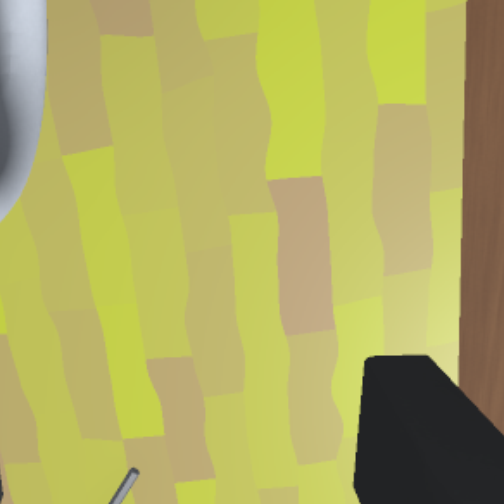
Prompt: What's the forward offset of the spot at (346, 199) from the fingertips along the tool axis, in inches?
Response: 2.7

Prompt: Before approaching the spot at (346, 199), how far must I move horizontally and vertically to be lined up, in inches? Positive means right and up.
Response: [+1.6, +0.8]

